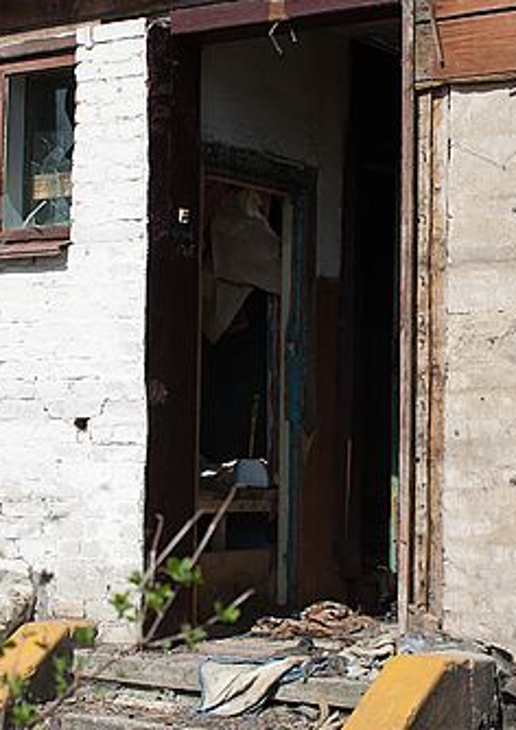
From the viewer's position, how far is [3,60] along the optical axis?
9574 mm

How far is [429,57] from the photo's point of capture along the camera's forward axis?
8.06 meters

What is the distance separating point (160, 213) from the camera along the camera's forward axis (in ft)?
29.3

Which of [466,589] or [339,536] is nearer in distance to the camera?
[466,589]

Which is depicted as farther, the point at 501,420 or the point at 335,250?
the point at 335,250

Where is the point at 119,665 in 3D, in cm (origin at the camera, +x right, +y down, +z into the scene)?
(-71, 154, 864)

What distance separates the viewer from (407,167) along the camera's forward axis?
8.07 metres

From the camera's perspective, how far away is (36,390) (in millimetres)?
9184

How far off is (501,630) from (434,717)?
31.8 inches

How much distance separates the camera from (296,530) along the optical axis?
10394 millimetres

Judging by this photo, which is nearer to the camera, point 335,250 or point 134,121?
point 134,121

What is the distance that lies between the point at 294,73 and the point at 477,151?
2.70 m

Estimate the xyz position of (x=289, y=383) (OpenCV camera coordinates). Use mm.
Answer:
(196, 115, 10456)

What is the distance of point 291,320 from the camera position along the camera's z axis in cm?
1049

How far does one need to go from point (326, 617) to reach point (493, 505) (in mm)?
2169

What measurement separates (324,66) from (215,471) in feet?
8.82

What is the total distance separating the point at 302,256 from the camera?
1052cm

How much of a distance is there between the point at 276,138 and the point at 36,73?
156 centimetres

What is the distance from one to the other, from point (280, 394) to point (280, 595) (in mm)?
1233

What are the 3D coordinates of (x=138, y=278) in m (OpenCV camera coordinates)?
(-0.62, -0.45, 8.87)

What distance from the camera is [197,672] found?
326 inches
